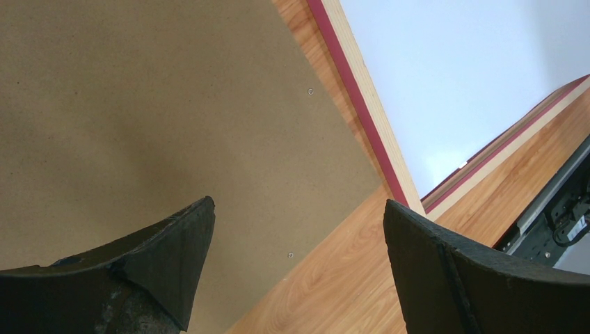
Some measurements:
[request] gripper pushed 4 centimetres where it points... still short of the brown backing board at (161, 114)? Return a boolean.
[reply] True
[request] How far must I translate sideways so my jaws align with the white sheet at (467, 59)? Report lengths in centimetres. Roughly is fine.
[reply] 17 centimetres to the right.
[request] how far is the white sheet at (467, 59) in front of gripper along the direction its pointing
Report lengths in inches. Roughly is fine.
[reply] About 8 inches.
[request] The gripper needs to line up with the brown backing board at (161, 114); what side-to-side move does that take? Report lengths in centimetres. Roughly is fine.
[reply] 10 centimetres to the left.
